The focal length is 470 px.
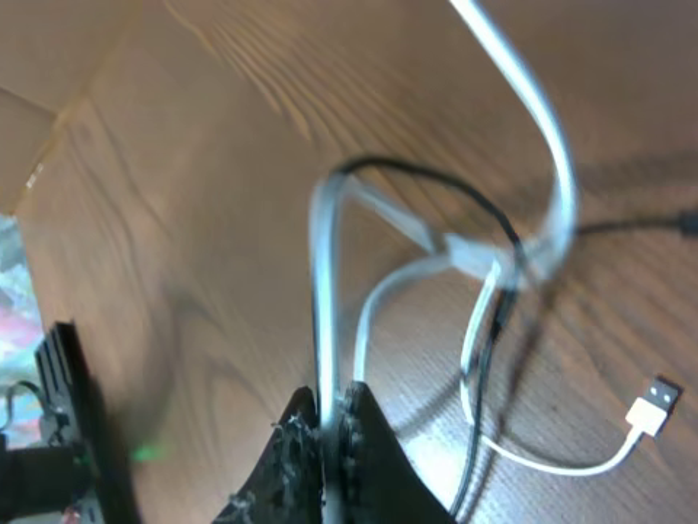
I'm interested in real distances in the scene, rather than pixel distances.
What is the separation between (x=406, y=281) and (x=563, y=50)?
0.613 ft

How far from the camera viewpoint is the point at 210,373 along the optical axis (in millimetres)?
434

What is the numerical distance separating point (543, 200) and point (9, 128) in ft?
2.719

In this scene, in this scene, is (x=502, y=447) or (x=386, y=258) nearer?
(x=502, y=447)

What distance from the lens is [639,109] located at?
284 mm

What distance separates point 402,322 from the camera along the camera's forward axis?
0.338 meters

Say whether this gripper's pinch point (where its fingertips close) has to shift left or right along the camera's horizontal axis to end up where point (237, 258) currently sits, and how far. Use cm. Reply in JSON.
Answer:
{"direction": "left", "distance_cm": 10.2}

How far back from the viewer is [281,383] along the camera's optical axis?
0.385m

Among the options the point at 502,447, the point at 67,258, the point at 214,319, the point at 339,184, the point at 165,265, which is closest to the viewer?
the point at 502,447

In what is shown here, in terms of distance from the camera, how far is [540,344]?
0.285 meters

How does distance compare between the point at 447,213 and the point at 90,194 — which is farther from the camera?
the point at 90,194

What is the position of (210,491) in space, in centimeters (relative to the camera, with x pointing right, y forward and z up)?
(-12.0, 40.0, -19.8)

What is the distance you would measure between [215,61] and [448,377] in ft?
1.492

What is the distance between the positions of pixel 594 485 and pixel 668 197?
16.1 centimetres

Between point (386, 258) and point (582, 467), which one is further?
point (386, 258)

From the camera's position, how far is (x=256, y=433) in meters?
0.388

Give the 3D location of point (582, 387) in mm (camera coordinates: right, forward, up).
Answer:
(129, 268, -70)

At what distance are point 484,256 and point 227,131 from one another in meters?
0.324

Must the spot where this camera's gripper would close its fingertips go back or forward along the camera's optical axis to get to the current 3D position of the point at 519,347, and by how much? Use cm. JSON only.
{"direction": "forward", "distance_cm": 19.6}

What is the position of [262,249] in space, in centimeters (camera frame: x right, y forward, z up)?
(-8.0, 43.3, 1.1)

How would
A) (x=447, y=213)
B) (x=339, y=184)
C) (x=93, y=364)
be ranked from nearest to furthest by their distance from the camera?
(x=447, y=213), (x=339, y=184), (x=93, y=364)

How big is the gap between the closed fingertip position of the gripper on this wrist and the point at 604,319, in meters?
0.229

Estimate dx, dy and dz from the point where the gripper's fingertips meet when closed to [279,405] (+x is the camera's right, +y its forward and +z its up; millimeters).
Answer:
(-51, 286, -82)

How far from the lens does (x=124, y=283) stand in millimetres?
553

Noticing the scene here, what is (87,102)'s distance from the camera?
73.7 centimetres

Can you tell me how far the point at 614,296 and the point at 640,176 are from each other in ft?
0.231

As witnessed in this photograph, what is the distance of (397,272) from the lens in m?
0.349
